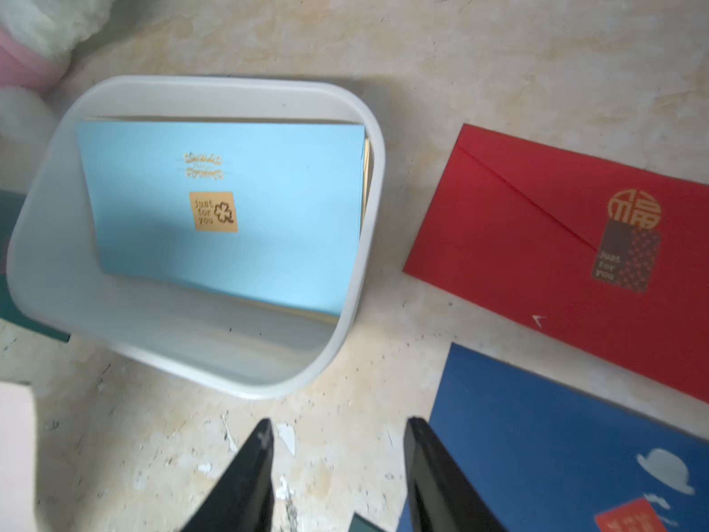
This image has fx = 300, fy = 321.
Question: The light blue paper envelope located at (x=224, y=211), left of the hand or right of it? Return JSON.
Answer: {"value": "left"}

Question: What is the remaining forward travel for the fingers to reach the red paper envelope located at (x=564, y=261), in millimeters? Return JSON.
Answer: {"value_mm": 103}

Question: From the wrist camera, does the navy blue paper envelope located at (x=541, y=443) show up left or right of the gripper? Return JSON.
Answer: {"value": "right"}

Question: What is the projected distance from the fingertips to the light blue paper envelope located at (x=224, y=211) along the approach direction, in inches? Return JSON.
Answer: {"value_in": 5.4}

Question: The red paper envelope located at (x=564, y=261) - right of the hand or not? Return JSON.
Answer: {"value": true}

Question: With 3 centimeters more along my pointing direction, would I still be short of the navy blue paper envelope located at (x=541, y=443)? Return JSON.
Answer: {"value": true}

